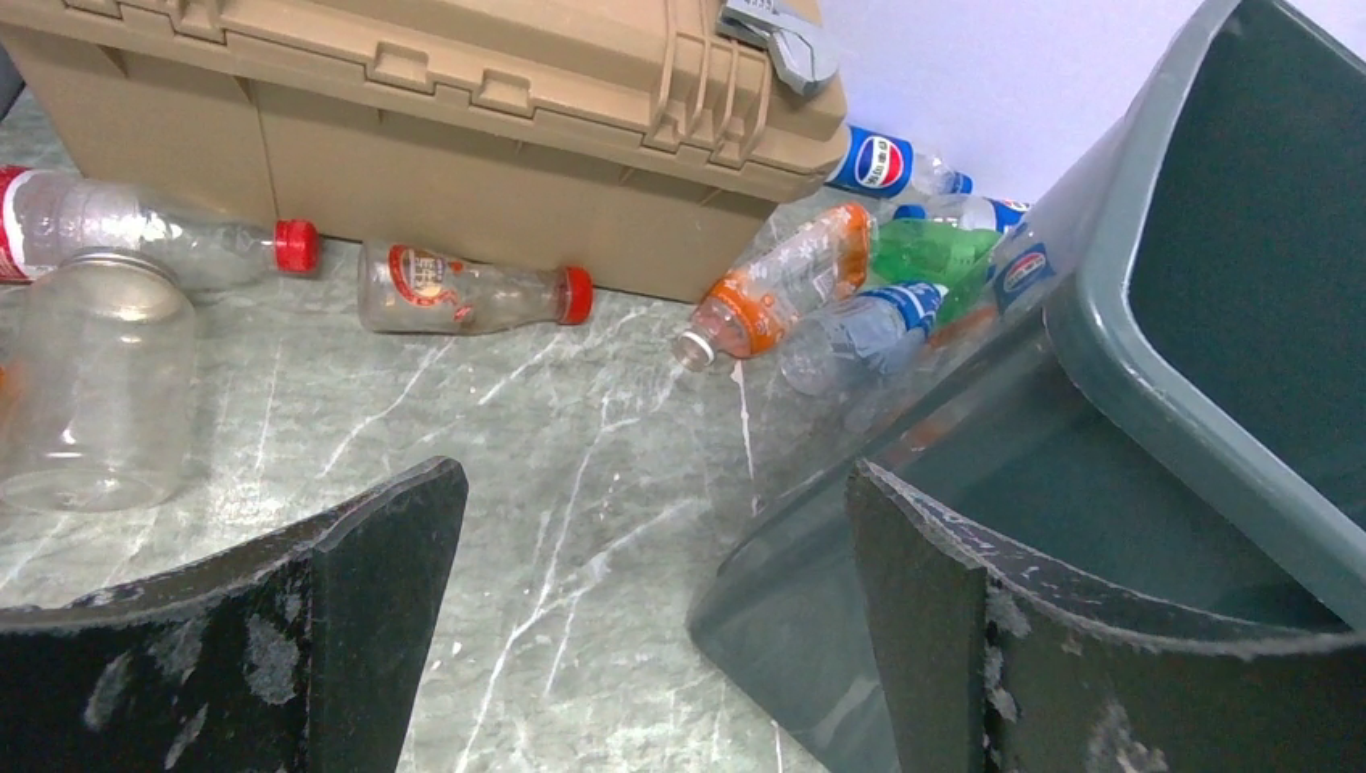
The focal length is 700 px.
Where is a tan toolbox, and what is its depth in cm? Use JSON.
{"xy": [529, 132], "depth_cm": 36.5}
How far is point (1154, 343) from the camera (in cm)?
42.1
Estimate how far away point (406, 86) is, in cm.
33.4
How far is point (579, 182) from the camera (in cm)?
42.6
